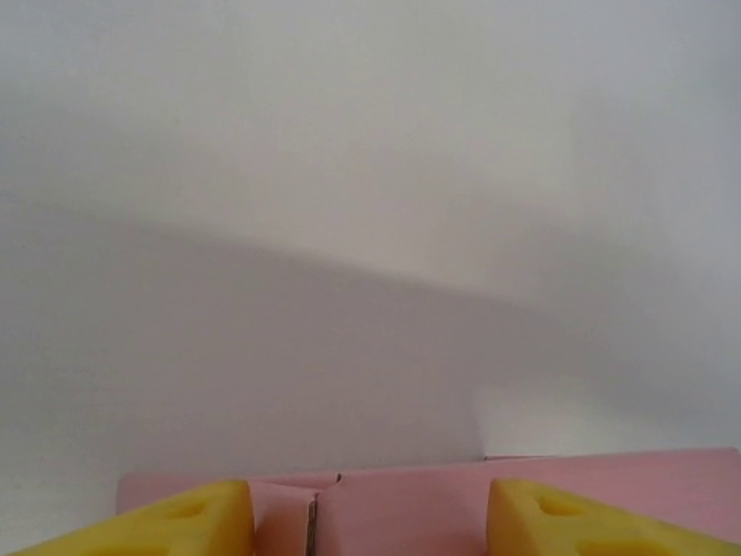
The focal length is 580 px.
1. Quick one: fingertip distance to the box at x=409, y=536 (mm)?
10 mm.
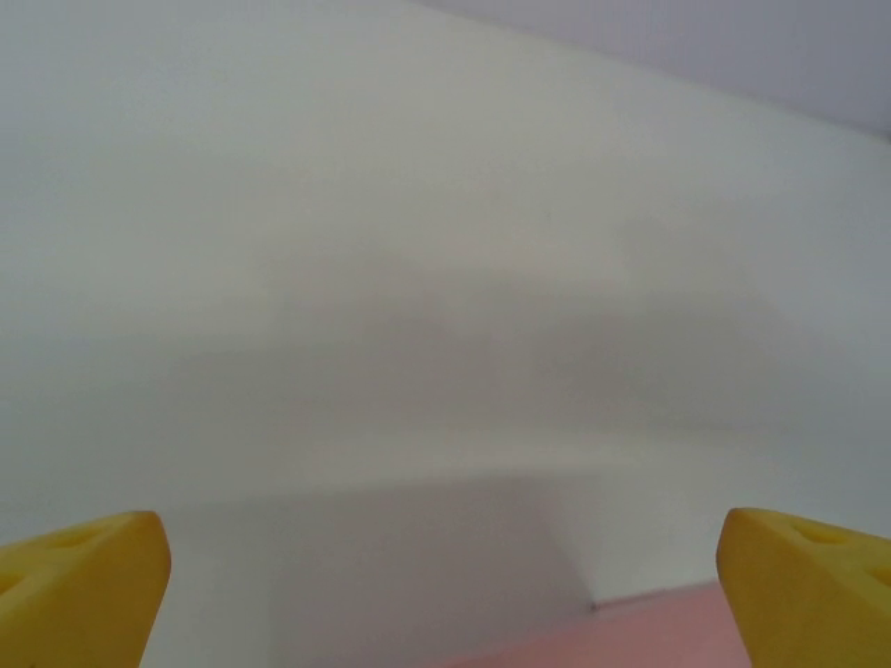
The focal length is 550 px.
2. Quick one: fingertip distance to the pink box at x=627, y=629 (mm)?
223 mm.
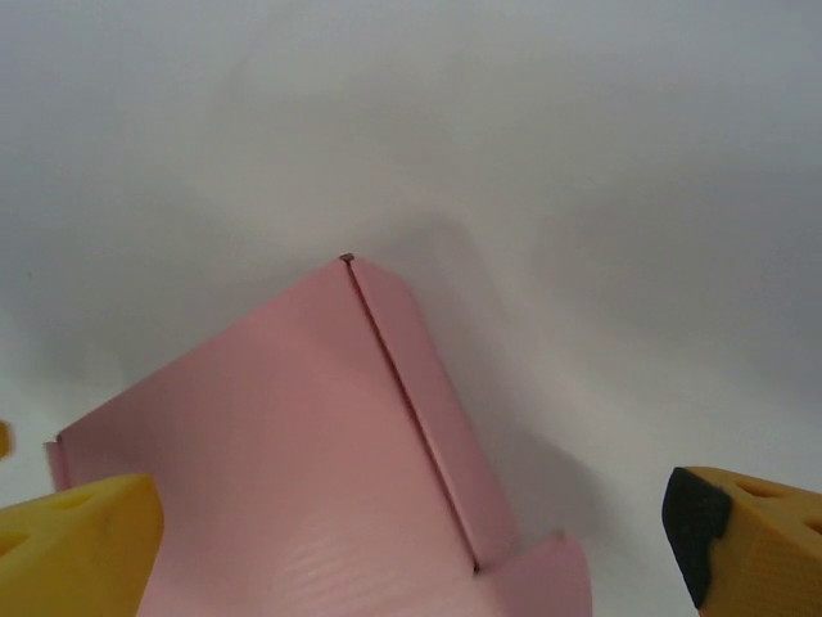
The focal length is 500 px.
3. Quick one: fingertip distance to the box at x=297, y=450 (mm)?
66 mm.
